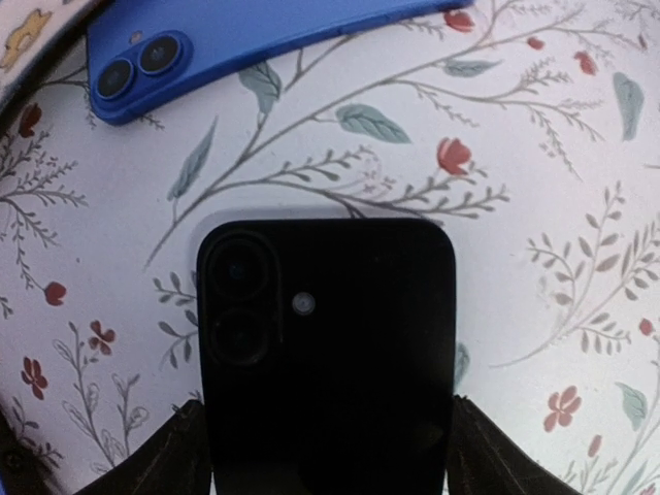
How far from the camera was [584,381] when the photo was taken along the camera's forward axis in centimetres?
9.4

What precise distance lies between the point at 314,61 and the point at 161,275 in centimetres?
8.2

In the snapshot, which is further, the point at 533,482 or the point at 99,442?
the point at 99,442

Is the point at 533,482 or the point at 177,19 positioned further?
the point at 177,19

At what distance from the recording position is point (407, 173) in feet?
0.326

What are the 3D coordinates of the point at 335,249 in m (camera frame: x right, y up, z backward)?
(0.002, -0.002, -0.093)

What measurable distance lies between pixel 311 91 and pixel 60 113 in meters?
0.100

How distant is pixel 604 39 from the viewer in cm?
10.0

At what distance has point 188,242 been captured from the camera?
10.0 cm

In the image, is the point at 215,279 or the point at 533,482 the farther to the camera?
the point at 215,279

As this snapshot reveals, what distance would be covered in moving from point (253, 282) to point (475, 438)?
71 millimetres

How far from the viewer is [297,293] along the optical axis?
0.092 meters

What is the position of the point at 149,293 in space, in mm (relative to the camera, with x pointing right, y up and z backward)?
(-56, -16, -100)

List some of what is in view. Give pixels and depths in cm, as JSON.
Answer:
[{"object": "flowered cloth", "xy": [536, 156], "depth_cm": 9.9}, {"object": "blue phone", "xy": [237, 36], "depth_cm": 9.7}, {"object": "black phone", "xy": [330, 340], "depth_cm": 9.1}]

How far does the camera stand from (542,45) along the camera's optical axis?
0.101 m

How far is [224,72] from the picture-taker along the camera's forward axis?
101 mm

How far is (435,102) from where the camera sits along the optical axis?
0.329 feet

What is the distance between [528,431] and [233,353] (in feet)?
0.325
